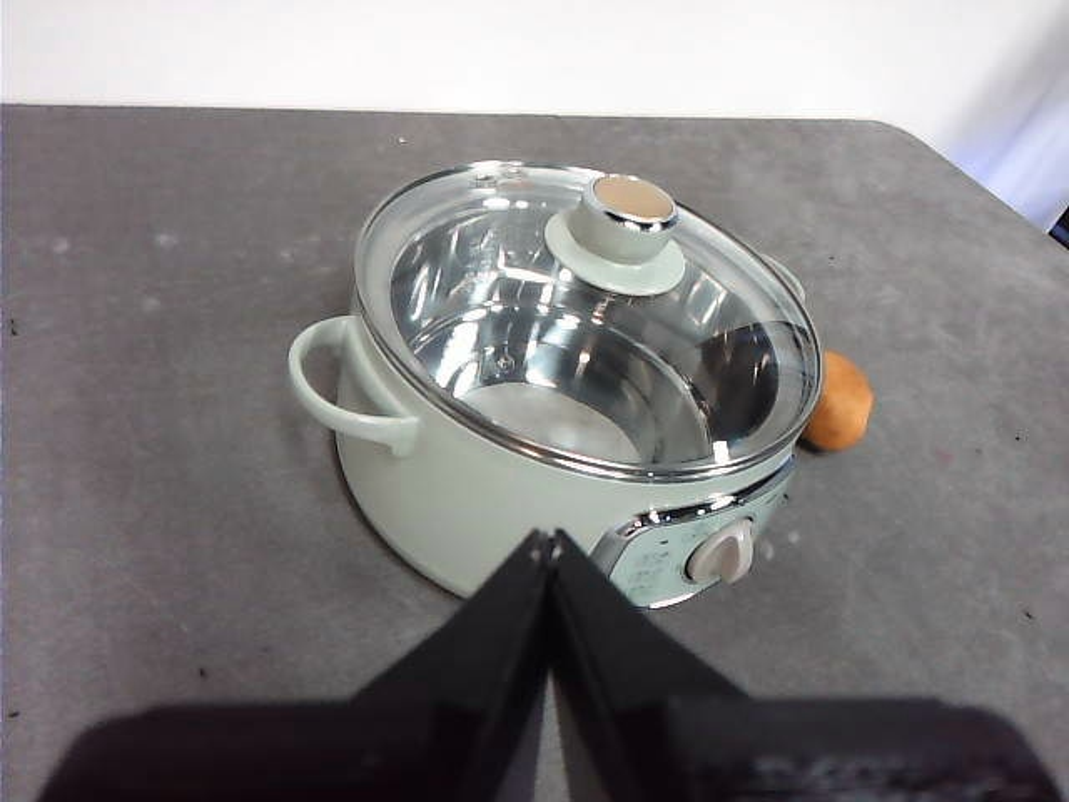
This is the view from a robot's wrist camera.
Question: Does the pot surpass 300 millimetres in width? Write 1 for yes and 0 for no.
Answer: 0

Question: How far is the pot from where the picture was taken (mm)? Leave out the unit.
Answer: 313

